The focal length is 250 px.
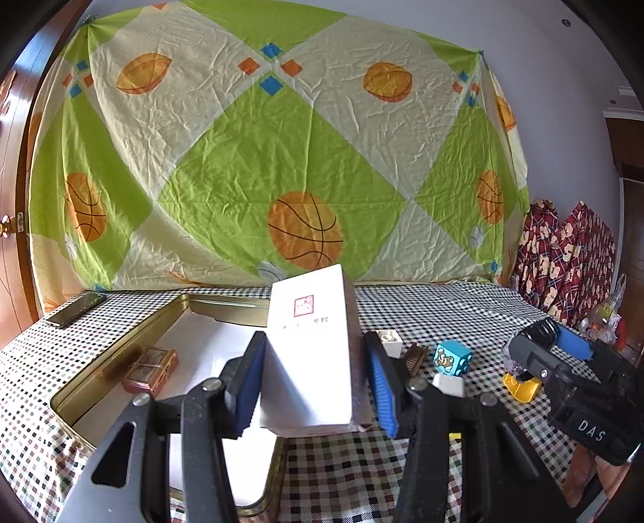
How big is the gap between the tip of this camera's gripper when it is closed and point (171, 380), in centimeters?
19.6

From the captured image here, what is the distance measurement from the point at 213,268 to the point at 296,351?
1.461ft

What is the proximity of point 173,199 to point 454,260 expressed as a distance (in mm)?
687

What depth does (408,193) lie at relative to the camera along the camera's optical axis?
1.672ft

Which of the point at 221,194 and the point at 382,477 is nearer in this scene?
the point at 382,477

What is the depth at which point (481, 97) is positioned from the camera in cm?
47.5

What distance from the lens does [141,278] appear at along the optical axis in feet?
1.45

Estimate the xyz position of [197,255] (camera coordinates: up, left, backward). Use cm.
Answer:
(4.2, 24.5, -47.3)

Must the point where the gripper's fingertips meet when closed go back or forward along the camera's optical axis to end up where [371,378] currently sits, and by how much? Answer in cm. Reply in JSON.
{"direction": "back", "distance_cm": 3.6}

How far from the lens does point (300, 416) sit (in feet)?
0.27

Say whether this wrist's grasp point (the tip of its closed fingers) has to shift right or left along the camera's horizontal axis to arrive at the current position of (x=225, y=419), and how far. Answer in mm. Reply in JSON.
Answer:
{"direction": "left", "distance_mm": 29}

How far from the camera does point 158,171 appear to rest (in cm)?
38.4

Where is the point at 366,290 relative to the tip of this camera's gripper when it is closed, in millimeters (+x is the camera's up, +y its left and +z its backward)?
(0, -117, -420)

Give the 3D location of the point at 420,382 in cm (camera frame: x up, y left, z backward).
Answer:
(-3.8, -3.8, -7.6)

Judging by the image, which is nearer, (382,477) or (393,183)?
(382,477)

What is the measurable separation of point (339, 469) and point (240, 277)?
43.3cm

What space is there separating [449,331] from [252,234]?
402 mm

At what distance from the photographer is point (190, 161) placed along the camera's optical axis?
394 millimetres

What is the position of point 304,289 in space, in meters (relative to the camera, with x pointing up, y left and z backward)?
(-0.007, 0.005, -0.123)

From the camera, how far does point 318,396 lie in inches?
3.38

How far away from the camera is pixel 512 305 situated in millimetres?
469

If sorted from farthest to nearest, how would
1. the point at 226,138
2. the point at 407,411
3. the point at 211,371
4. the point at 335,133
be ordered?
1. the point at 335,133
2. the point at 226,138
3. the point at 211,371
4. the point at 407,411

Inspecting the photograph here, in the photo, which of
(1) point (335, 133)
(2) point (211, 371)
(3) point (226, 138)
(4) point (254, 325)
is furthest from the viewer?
(1) point (335, 133)

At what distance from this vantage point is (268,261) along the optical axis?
49.8cm

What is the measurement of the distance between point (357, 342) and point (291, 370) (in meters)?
0.03

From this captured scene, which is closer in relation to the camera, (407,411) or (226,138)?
(407,411)

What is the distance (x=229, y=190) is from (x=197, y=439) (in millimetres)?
452
